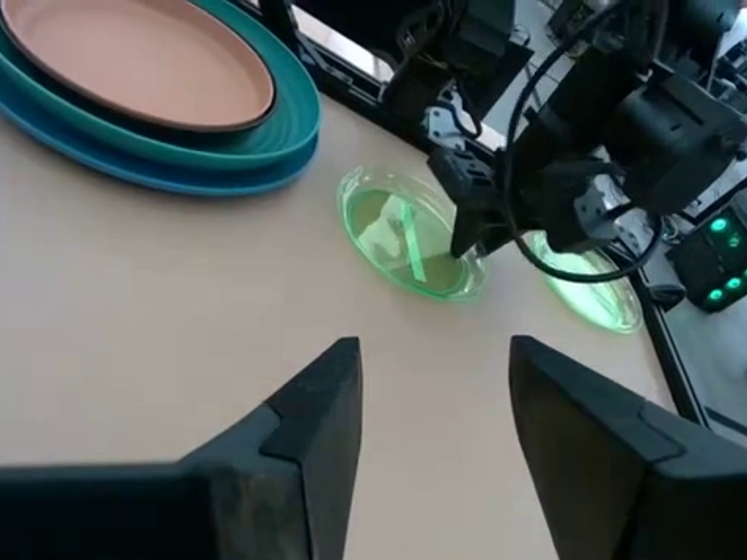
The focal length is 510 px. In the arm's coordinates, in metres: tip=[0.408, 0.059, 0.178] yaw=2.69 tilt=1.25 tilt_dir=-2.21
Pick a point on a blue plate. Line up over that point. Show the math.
Blue plate: at (180, 181)
Going straight down, the gripper lands: below the picture
Offset right in the picture ~ -0.082 m
Offset up in the picture ~ 0.222 m
Picture right, in the arm's axes = (cos(yaw), sin(yaw)) = (cos(2.69), sin(2.69)) = (-0.900, 0.436)
Picture up, in the arm's axes = (-sin(yaw), cos(yaw)) = (-0.436, -0.900)
Move = offset right * picture right + offset up * picture up = -0.082 * (-0.900, 0.436) + 0.222 * (-0.436, -0.900) = (-0.023, -0.236) m
Target = tip + move = (0.408, 0.059) + (-0.023, -0.236) = (0.385, -0.177) m
Length of the move = sqrt((-0.023)**2 + (-0.236)**2) = 0.237 m
Lined up already (within 0.02 m)? 0.237 >= 0.02, so no
